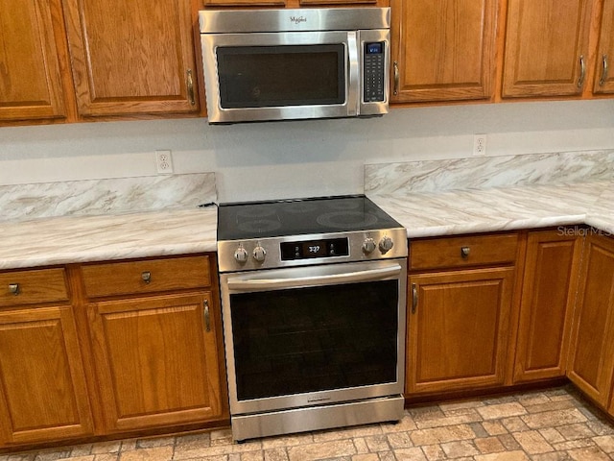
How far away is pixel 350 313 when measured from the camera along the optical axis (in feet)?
6.50

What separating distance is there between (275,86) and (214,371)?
3.73ft

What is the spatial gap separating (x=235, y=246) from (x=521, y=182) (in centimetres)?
159

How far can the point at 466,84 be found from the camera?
2123 millimetres

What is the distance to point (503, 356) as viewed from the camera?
219 cm

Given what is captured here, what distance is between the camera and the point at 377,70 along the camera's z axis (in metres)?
1.94

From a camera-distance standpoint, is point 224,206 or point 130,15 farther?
point 224,206

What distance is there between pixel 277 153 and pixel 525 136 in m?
1.26

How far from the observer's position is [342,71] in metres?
1.92

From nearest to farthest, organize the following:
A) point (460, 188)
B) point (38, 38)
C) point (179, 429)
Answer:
point (38, 38)
point (179, 429)
point (460, 188)

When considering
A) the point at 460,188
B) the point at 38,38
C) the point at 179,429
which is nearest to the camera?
the point at 38,38

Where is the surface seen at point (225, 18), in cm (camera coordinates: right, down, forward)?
(-29, -76, 180)

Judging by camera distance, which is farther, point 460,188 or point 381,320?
point 460,188

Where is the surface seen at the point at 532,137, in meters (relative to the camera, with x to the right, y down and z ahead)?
(1.14, -0.47, 2.55)

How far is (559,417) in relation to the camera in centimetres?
218

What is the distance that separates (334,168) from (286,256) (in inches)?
28.6

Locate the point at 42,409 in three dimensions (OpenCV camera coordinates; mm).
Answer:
(-1020, 691, 1941)

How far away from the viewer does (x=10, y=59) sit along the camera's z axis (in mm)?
1817

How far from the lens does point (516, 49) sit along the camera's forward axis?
210 cm

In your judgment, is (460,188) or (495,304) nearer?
(495,304)

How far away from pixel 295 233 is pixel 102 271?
0.71m

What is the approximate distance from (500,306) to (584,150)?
1076 mm

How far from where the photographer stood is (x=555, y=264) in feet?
6.85
